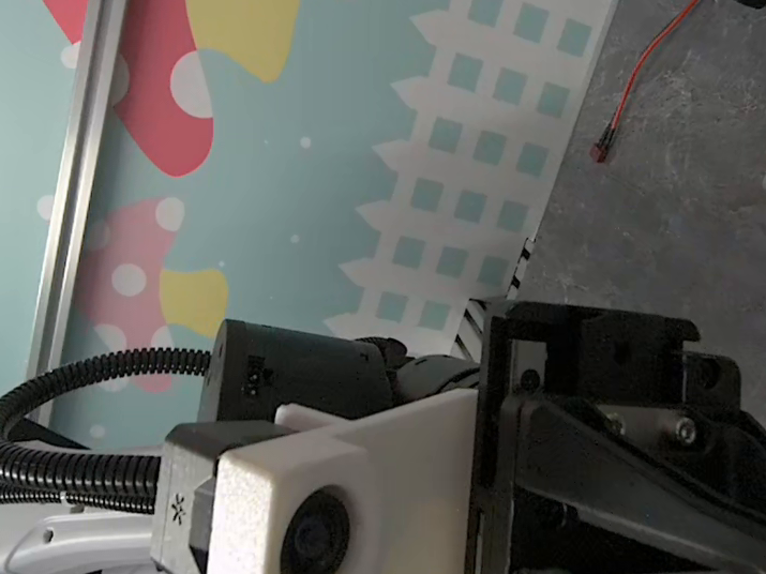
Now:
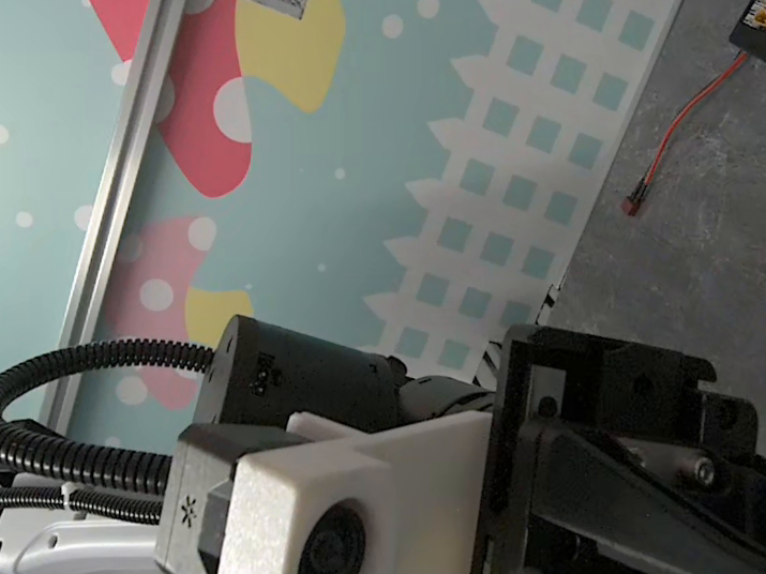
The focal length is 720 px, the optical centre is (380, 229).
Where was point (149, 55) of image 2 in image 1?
[98, 34]
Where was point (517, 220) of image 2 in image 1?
[489, 175]
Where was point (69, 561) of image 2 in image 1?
[63, 556]
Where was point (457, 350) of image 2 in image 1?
[438, 310]
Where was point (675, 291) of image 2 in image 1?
[646, 235]
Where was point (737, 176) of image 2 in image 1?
[702, 114]
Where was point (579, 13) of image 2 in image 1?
out of view
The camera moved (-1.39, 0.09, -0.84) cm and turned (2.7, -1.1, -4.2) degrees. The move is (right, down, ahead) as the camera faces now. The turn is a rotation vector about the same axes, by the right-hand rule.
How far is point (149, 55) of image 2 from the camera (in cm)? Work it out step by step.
Match in image 1: (98, 34)
Lens distortion: small, but non-square pixels can throw off triangulation
Depth ≈ 62.5 cm
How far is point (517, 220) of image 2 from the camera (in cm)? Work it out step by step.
Match in image 1: (489, 175)
Lens distortion: small
Without the rotation = (489, 175) rotated by (-2.7, 1.1, 4.2) degrees = (505, 218)
Disparity in x = 505 - 517 = -12 px
Pixels from centre = 505 - 380 = 125 px
Depth = (focal length × move right - pixels from centre × move ahead) / disparity = (720 × (-1.39) - 125 × (-0.84)) / (-12) = (-1000.8 - (-105)) / (-12) = -895.8 / (-12) = 74.6 cm
